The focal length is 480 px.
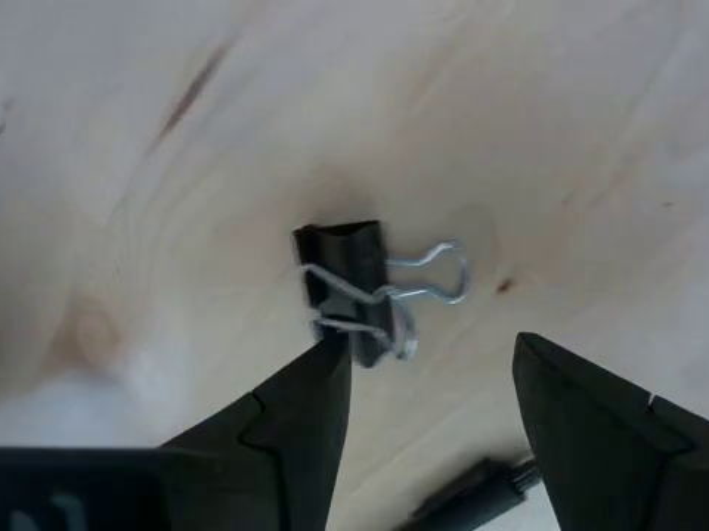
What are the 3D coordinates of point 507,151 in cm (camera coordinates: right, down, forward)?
(3.5, -2.6, 10.7)

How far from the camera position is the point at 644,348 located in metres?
0.118

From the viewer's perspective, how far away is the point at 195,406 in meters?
0.147

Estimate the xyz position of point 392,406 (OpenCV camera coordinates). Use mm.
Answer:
(11, 40, 136)

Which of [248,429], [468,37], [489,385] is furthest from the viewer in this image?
[489,385]

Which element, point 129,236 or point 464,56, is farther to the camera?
point 129,236

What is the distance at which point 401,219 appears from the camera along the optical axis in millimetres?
117

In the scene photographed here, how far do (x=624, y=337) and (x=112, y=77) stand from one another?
0.141 meters

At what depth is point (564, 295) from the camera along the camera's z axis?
117 mm

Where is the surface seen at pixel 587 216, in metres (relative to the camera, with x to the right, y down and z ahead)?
(0.054, -0.012, 0.109)

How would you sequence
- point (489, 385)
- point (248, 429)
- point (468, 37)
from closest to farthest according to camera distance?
point (248, 429), point (468, 37), point (489, 385)

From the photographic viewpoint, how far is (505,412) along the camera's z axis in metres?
0.131

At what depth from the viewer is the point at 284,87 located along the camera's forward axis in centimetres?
11.1

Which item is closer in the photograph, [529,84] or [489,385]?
[529,84]

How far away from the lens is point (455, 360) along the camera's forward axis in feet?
0.418

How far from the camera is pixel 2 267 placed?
0.461 feet

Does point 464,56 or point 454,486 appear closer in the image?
point 464,56

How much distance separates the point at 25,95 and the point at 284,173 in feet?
0.221

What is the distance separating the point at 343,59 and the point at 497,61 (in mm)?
34

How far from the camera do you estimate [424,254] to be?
0.119 meters

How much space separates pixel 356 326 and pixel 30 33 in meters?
0.104

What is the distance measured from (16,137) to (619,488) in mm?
151

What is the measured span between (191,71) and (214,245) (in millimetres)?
43
